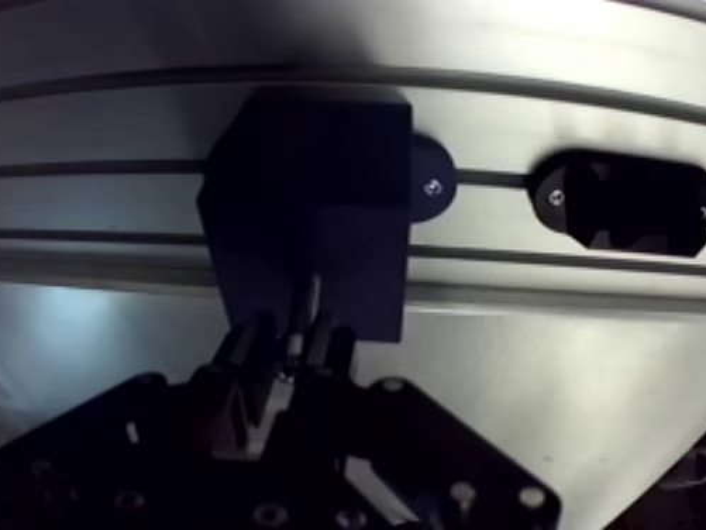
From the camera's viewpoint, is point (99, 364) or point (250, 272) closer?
point (250, 272)

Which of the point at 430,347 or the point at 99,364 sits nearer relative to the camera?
the point at 430,347

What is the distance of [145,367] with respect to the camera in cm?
38.0

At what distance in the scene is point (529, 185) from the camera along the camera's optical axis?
24.6cm

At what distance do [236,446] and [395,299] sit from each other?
0.093 meters

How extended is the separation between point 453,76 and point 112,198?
19.0 cm

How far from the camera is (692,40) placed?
0.593 ft

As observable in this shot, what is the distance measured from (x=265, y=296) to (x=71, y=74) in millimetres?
146

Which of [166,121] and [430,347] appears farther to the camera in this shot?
[430,347]

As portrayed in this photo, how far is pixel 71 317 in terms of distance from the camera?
0.344m

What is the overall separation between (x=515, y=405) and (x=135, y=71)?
32.2 centimetres

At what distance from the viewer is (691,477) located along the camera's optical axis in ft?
1.424

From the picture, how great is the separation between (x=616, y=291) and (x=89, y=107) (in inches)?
12.04

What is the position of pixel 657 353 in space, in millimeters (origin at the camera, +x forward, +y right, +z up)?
(315, 201, -58)

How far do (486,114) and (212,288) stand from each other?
18.0 cm

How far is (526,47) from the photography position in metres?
0.199

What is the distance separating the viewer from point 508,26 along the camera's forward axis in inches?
7.62

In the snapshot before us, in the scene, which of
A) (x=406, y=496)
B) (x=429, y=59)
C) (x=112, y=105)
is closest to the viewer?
(x=406, y=496)

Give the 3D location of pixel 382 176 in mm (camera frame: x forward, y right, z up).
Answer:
(188, 10, 31)

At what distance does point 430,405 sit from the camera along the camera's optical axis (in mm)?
121

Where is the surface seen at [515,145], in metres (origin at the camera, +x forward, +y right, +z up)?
(0.233, 0.073, 0.054)

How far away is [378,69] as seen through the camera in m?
0.221

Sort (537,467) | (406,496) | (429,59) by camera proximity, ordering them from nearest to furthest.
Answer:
(406,496) < (429,59) < (537,467)
